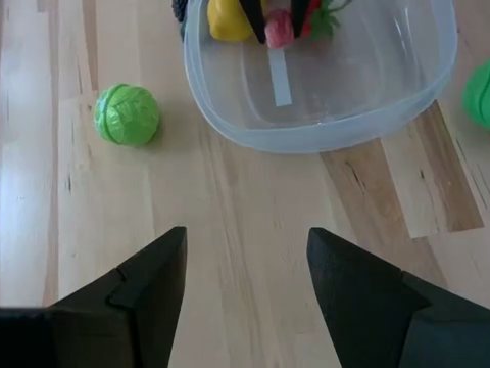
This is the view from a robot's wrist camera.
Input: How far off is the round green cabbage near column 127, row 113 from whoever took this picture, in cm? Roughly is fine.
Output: 25 cm
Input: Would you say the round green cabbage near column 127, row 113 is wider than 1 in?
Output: yes
